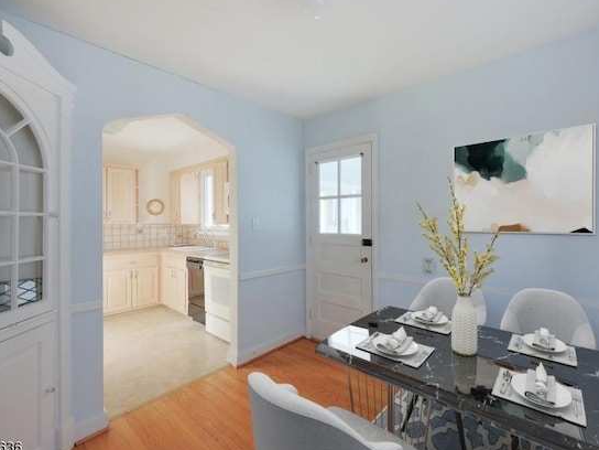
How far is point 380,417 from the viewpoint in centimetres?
195

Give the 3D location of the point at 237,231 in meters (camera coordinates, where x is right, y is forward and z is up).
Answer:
(-0.57, 2.76, -0.06)

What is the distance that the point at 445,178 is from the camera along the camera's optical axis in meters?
2.28

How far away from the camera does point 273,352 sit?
9.89ft

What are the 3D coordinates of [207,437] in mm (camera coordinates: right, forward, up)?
(-564, 1865, -1319)

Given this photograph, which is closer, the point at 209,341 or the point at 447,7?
the point at 447,7

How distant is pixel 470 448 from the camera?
1678 mm

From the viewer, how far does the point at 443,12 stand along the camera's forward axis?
5.11 ft

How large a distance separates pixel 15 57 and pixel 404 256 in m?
2.73

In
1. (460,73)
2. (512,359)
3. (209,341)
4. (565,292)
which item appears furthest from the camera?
(209,341)

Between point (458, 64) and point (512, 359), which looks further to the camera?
point (458, 64)

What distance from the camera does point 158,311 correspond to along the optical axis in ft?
14.3

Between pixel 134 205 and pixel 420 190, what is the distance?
4.34 meters

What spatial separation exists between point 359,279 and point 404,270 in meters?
0.50

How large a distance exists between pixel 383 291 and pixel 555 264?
130 centimetres

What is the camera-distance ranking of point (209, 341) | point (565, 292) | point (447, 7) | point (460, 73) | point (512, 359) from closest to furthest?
point (512, 359)
point (447, 7)
point (565, 292)
point (460, 73)
point (209, 341)

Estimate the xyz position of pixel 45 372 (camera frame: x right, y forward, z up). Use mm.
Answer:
(-1328, 1621, -773)

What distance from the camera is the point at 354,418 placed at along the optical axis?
4.12 ft

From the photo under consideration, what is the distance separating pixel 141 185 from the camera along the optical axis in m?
4.91

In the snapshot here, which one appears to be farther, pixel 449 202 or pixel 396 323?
pixel 449 202

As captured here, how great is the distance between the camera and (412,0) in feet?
4.84

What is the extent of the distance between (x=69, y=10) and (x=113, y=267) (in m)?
3.32

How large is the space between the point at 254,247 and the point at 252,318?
2.25 feet
